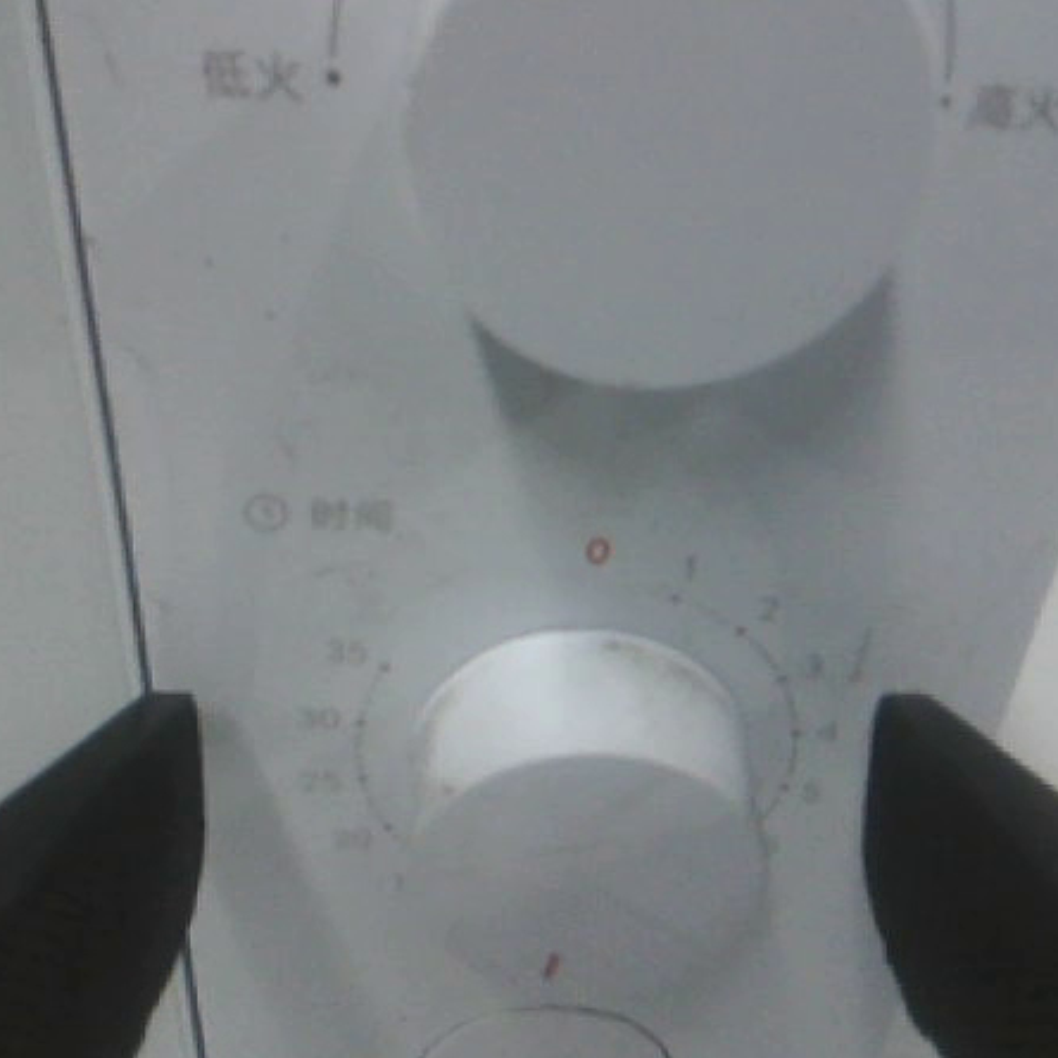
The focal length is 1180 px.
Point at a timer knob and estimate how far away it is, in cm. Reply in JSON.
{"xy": [588, 773], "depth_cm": 11.4}
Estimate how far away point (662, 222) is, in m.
0.088
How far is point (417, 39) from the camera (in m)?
0.086
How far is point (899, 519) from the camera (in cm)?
12.1
